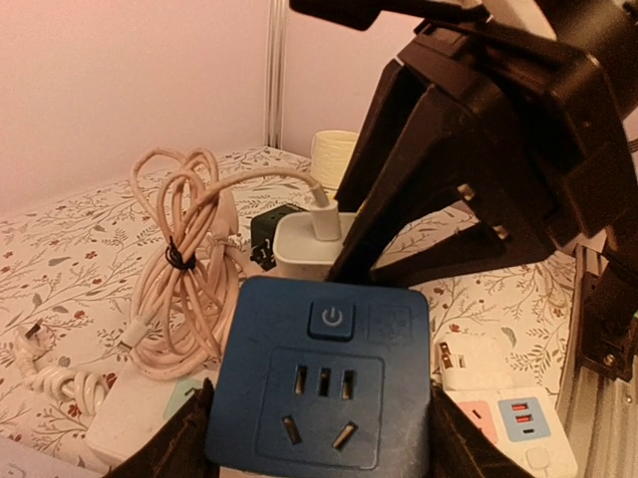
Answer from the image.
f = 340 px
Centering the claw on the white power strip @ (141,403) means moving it 0.106 meters to the left and 0.078 meters down.
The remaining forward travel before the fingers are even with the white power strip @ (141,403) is 0.046 meters.
